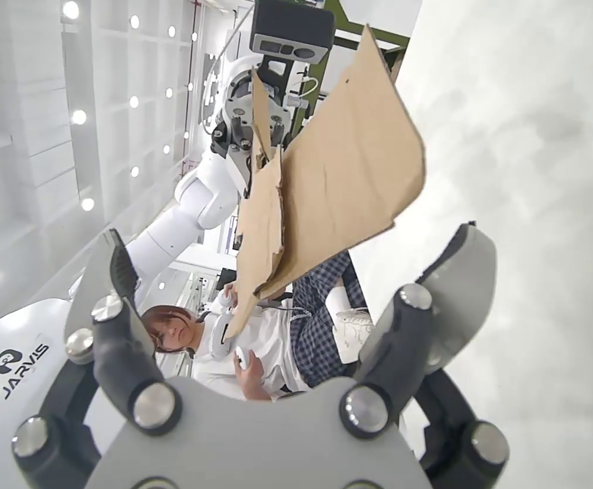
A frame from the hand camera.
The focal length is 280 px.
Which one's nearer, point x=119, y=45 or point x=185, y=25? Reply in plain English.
The closer one is point x=119, y=45.
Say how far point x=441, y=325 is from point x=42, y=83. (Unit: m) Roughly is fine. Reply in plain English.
I get 4.7 meters.
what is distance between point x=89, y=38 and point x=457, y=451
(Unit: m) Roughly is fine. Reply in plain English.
The distance is about 5.2 meters.
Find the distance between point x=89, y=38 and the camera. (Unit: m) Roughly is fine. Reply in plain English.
Point x=89, y=38 sits about 3.2 meters away.
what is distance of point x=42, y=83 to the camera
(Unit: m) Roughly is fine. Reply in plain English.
Close to 2.9 meters.
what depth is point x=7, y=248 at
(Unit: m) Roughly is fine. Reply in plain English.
Its depth is about 3.1 meters.
